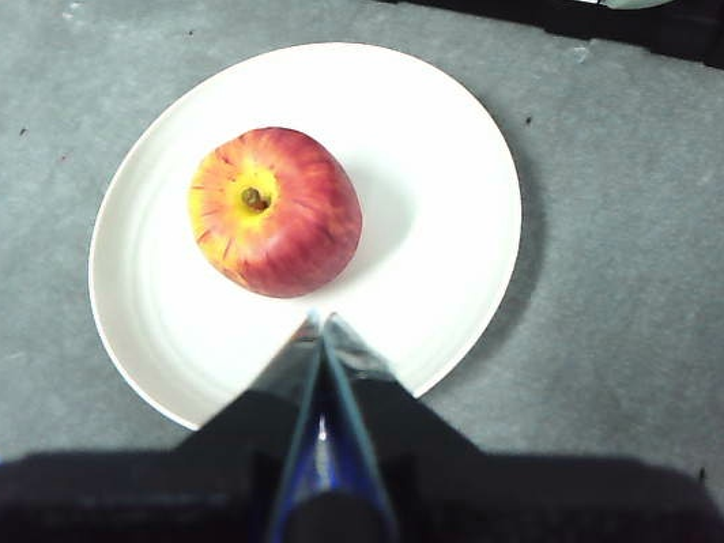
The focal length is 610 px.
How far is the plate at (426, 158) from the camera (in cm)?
28.0
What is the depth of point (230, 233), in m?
0.24
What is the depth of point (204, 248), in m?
0.24
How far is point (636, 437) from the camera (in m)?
0.23
